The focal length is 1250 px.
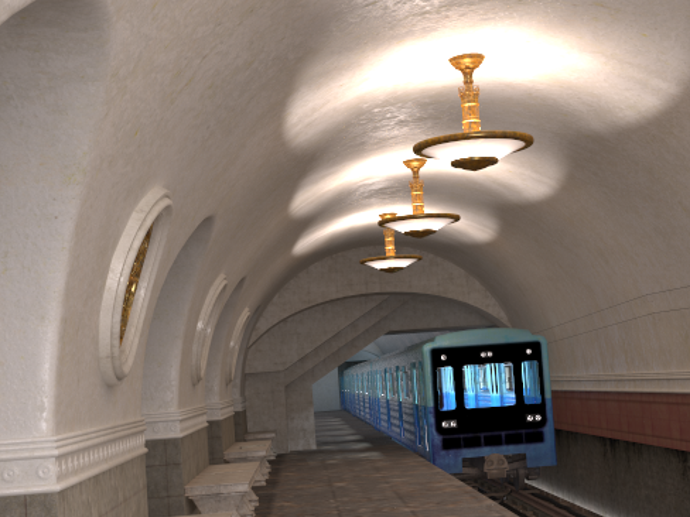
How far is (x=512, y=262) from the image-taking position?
20719 mm

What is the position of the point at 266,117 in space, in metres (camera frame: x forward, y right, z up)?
(9.45, -0.58, 1.05)

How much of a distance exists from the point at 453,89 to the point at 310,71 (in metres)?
2.85

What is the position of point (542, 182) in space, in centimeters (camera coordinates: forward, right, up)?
(1510, 239, 92)

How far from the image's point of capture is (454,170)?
15930mm

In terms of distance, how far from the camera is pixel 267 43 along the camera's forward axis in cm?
758

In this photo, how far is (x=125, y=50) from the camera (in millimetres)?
5351

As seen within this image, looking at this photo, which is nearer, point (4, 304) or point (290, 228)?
point (4, 304)

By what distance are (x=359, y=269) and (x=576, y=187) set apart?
34.8 feet

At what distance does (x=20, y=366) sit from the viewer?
5961 mm

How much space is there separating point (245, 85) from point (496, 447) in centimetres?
1415

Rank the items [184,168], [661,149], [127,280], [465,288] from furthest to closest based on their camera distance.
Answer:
1. [465,288]
2. [661,149]
3. [184,168]
4. [127,280]

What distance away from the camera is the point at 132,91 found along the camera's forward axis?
5.84 meters

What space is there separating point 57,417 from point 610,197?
9.06 m

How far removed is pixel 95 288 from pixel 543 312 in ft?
49.9

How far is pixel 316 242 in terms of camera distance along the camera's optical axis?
2093cm

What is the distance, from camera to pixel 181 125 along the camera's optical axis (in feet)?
23.9

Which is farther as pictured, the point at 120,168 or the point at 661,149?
the point at 661,149

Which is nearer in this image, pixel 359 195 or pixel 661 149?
pixel 661 149

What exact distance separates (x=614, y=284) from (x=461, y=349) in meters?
5.39

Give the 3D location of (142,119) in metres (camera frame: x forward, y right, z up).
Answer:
(6.33, -1.01, 0.69)

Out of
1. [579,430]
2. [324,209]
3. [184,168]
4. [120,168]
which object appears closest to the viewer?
[120,168]

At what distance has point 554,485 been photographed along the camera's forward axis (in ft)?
75.0
